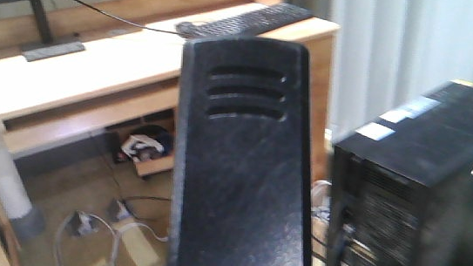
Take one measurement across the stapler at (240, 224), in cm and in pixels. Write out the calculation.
Actual span ≈ 3.2 cm
Endpoints: (171, 225), (309, 224)
Span in pixels = √((309 - 171)² + (225 - 224)²) = 138 px
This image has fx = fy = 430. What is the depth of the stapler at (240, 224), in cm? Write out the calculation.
Depth = focal length · actual span / span in pixels = 430 · 3.2 / 138 = 10.0 cm
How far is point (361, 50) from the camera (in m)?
1.894
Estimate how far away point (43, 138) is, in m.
1.060
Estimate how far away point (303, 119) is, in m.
0.113
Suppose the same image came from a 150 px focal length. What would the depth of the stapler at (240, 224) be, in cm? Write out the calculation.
Depth = focal length · actual span / span in pixels = 150 · 3.2 / 138 = 3.5 cm
